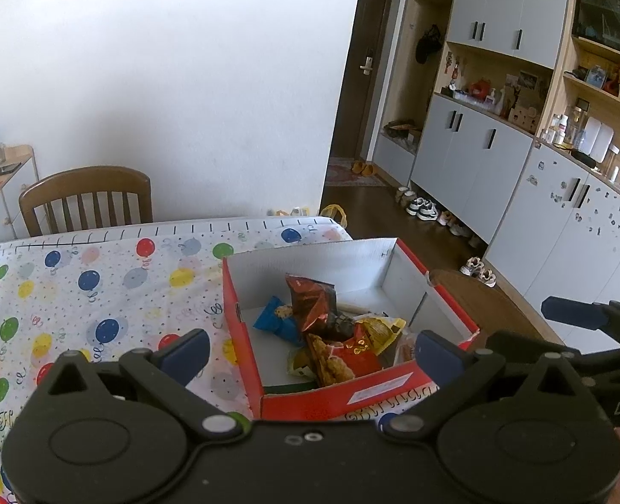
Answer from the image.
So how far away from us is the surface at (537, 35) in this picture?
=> 115.0 centimetres
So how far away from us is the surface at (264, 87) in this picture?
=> 106.9 centimetres
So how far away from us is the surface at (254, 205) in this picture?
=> 136.8 centimetres
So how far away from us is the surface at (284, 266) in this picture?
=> 44.2 centimetres
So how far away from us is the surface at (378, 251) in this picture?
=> 49.2 centimetres
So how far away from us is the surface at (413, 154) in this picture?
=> 246.7 centimetres
